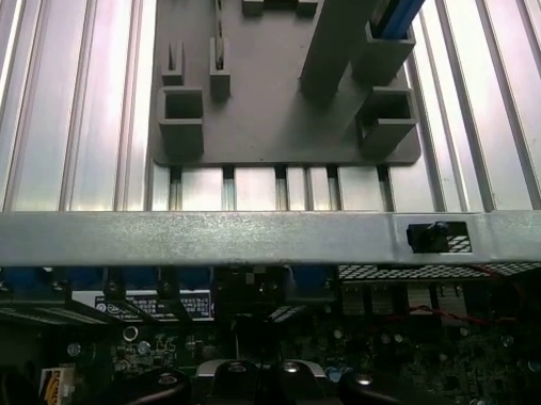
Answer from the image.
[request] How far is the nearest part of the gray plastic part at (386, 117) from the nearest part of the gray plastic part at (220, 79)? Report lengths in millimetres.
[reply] 99mm
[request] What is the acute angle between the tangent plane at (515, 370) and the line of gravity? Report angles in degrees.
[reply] 87 degrees
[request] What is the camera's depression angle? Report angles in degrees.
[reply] 68 degrees
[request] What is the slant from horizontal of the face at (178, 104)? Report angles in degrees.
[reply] 62 degrees
